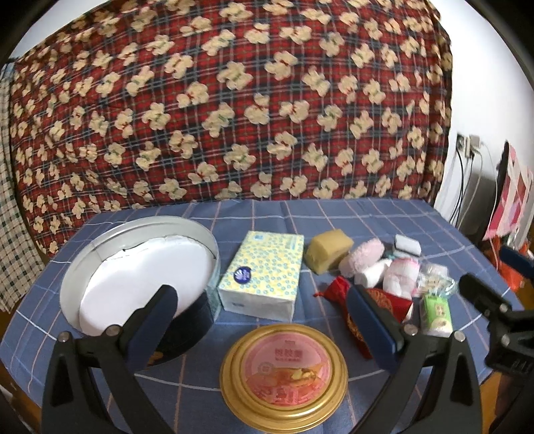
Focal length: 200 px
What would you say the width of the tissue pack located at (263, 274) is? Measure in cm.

9.2 centimetres.

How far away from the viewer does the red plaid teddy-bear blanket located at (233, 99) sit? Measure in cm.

39.8 centimetres.

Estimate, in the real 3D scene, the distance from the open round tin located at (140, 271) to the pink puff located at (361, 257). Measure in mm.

362 millimetres.

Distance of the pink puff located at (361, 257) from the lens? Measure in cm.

26.3 centimetres.

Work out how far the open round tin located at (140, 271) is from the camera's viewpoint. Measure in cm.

31.0 centimetres.

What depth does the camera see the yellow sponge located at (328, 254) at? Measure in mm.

282 millimetres.

